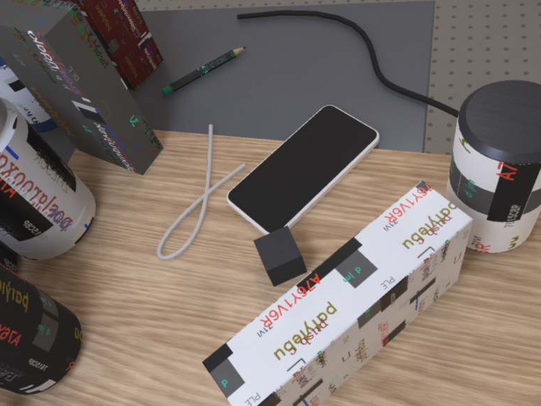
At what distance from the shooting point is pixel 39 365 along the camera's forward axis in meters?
0.37

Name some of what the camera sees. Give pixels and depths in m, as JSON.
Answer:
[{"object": "box", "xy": [344, 308], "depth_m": 0.288}, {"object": "phone", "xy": [302, 170], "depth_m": 0.452}, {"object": "block", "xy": [280, 256], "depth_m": 0.385}]

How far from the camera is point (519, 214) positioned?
0.33 m

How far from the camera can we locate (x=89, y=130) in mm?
469

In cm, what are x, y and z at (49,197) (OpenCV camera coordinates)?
(-18.3, -0.5, 41.7)

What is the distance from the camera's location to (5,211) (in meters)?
0.40

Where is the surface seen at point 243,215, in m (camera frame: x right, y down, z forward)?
(-0.024, 0.011, 0.441)

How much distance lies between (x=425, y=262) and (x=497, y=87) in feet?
0.40

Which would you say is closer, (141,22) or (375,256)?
(375,256)

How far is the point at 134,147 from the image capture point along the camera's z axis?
0.47 m

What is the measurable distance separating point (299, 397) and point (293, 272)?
0.366 ft

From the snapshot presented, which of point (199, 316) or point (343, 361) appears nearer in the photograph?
point (343, 361)

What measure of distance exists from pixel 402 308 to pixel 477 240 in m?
0.09

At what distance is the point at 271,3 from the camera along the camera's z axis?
2.09m

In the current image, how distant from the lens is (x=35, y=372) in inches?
14.50

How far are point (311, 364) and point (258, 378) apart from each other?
31 mm

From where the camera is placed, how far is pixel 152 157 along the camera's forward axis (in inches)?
19.74

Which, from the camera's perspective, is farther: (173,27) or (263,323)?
(173,27)
